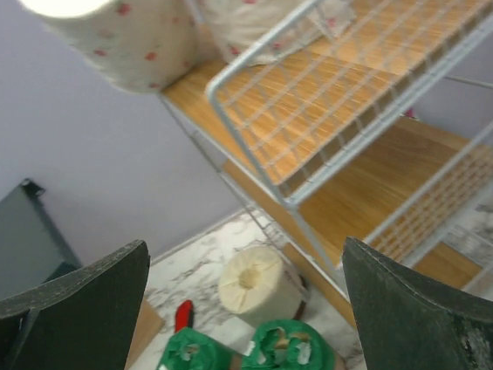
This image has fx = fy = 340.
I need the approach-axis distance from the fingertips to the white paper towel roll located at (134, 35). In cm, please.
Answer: 17.3
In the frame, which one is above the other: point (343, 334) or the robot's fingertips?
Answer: the robot's fingertips
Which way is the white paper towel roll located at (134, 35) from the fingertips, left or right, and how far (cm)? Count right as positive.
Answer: -8.3
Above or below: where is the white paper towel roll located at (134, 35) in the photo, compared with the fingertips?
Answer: above
